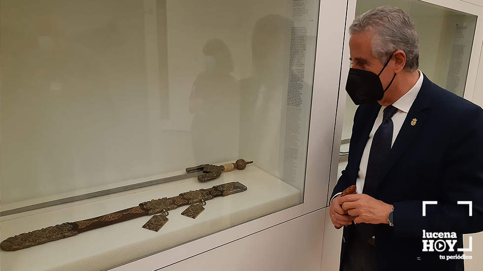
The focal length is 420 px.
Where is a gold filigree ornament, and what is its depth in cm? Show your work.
Pixel: (158, 205)
Edges: (139, 205), (175, 204)
Apparent size = √((175 - 139)² + (205 - 204)²) = 36 px
Actual size ≈ 9.8 cm
Depth = focal length · actual size / apparent size = 420 · 9.8 / 36 = 114.3 cm
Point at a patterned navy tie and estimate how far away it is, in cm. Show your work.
Pixel: (379, 151)
Edges: (367, 194), (392, 105)
Apparent size = √((392 - 367)² + (194 - 105)²) = 92 px
Actual size ≈ 23.4 cm
Depth = focal length · actual size / apparent size = 420 · 23.4 / 92 = 106.8 cm
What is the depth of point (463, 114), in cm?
94.6
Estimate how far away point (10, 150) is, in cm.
107.3
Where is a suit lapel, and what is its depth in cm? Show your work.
Pixel: (409, 127)
Edges: (379, 182), (431, 82)
Apparent size = √((431 - 379)² + (182 - 82)²) = 113 px
Actual size ≈ 27.2 cm
Depth = focal length · actual size / apparent size = 420 · 27.2 / 113 = 101.1 cm
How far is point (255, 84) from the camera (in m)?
1.441
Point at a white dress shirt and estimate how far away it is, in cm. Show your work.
Pixel: (397, 126)
Edges: (331, 201), (422, 73)
Apparent size = √((422 - 331)² + (201 - 73)²) = 157 px
Actual size ≈ 39.0 cm
Depth = focal length · actual size / apparent size = 420 · 39.0 / 157 = 104.3 cm
